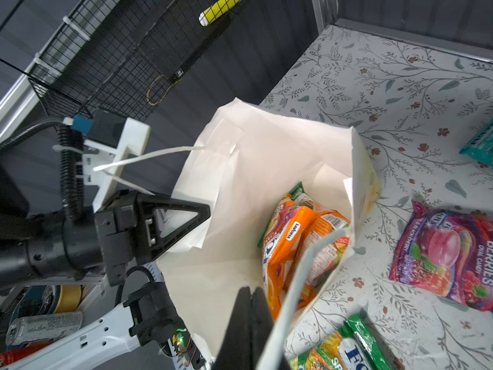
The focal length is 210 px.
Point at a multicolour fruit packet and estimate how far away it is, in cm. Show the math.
Location: (462, 256)
Edge pixels: (460, 303), (476, 214)
Apparent span = √((476 − 460)² + (303 − 214)²) = 90 px
Actual span ≈ 11.8 cm
Depth = focal length × actual span ÷ apparent span = 210 × 11.8 ÷ 90 = 27.5 cm
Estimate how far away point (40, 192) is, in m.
0.453
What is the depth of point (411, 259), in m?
0.307
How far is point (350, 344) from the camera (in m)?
0.308
